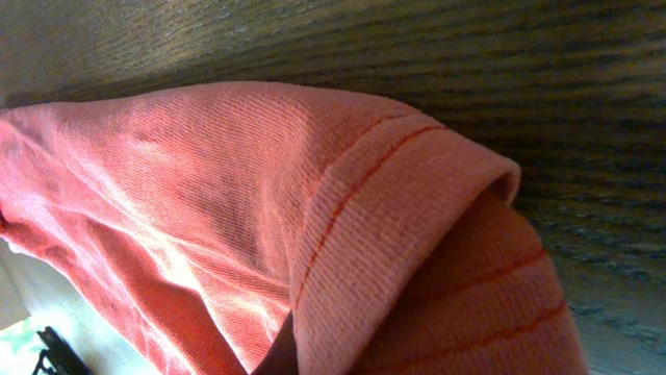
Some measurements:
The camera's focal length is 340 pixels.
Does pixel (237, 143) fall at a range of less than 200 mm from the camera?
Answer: Yes.
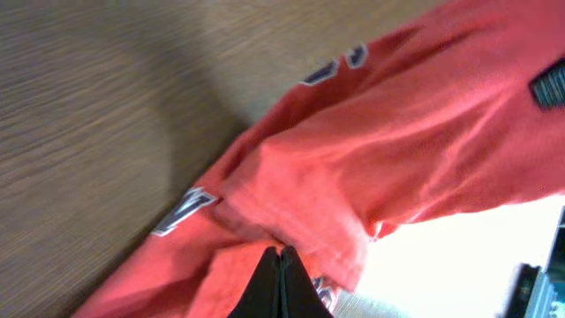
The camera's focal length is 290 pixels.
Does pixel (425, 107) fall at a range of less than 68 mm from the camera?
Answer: No.
